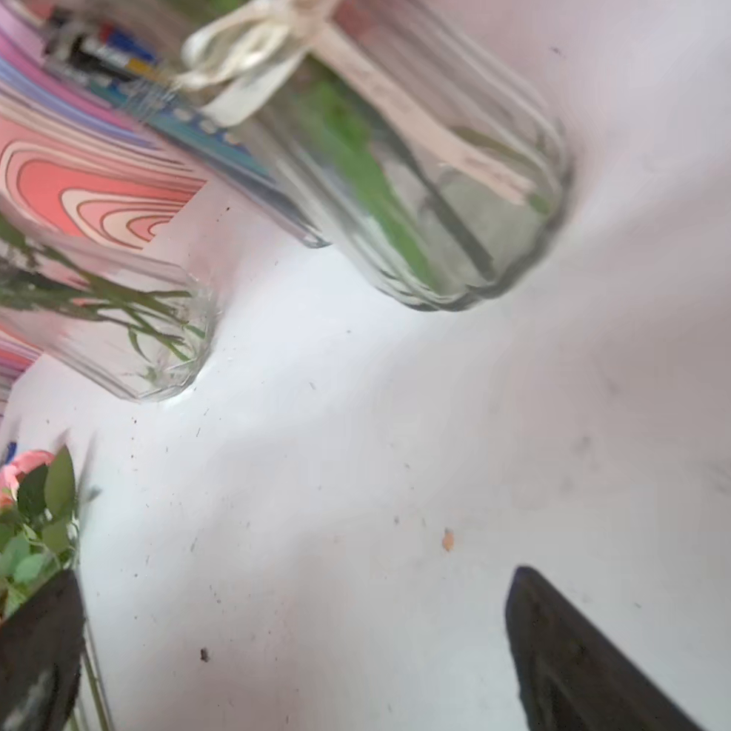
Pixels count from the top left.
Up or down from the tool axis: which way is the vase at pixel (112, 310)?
Down
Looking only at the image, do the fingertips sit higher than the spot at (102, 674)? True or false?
True
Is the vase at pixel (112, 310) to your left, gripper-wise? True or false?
True
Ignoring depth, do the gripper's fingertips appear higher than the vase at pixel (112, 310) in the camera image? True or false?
False
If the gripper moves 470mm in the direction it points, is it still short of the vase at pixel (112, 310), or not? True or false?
False
